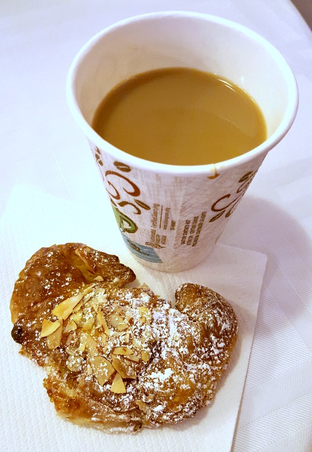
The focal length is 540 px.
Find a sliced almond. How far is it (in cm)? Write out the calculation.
Location: (67, 306)
Edges: (56, 315), (82, 293)
Apparent span = sqrt((82 - 56)^2 + (315 - 293)^2) = 34 px
Physical span: about 1.7 cm
Depth = focal length * physical span / apparent span = 540 * 1.7 / 34 = 27.0 cm
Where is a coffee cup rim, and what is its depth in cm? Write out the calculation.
Location: (185, 168)
Edges: (66, 96), (297, 106)
Apparent span = sqrt((297 - 66)^2 + (106 - 96)^2) = 231 px
Physical span: about 9.5 cm
Depth = focal length * physical span / apparent span = 540 * 9.5 / 231 = 22.2 cm
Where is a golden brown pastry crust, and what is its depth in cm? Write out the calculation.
Location: (119, 339)
Edges: (12, 294), (217, 381)
Apparent span = sqrt((217 - 12)^2 + (381 - 294)^2) = 223 px
Physical span: about 10.9 cm
Depth = focal length * physical span / apparent span = 540 * 10.9 / 223 = 26.4 cm
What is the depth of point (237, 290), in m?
0.301
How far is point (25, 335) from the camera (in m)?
0.270
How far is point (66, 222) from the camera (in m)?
0.320
